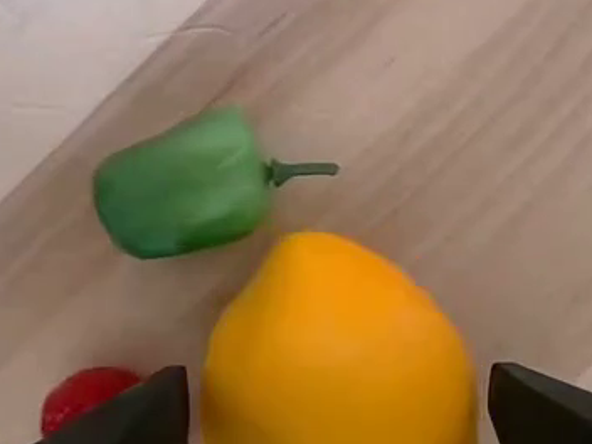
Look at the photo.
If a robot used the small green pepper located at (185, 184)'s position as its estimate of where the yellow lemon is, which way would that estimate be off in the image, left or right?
left
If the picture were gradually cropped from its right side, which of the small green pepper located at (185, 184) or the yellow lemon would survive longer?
the small green pepper
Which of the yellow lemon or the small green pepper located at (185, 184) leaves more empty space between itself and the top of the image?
the yellow lemon
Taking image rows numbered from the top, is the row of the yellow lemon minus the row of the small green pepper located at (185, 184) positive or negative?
positive
